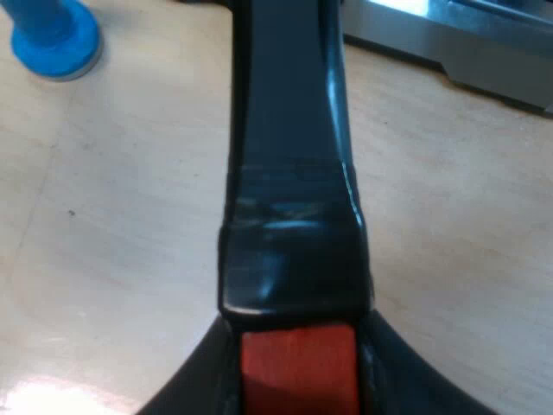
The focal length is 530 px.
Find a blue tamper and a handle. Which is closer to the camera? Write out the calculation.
Blue tamper: at (54, 39), depth ≈ 29.7 cm
Handle: at (289, 173), depth ≈ 9.0 cm
Comparison: 9.0 < 29.7
Answer: handle
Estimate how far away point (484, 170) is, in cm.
31.2
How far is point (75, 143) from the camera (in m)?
0.31
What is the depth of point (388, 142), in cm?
31.5
